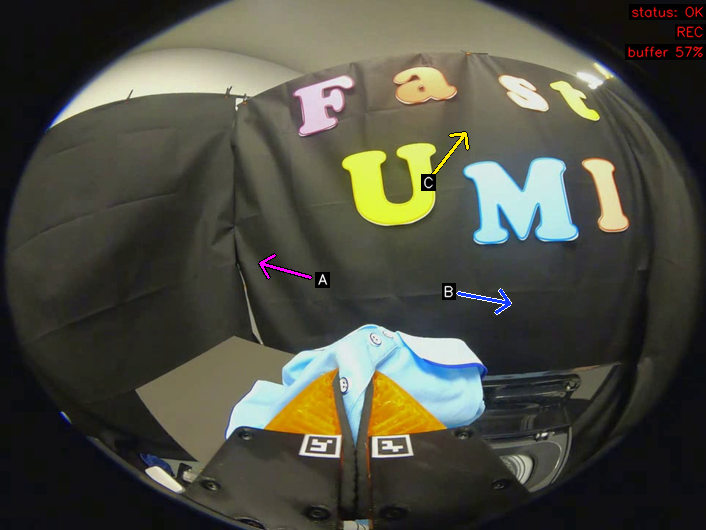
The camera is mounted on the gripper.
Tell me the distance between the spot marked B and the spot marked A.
around 90.0 centimetres
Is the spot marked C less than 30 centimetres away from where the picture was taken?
nope
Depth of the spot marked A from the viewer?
around 87.4 centimetres
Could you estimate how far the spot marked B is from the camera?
around 65.7 centimetres
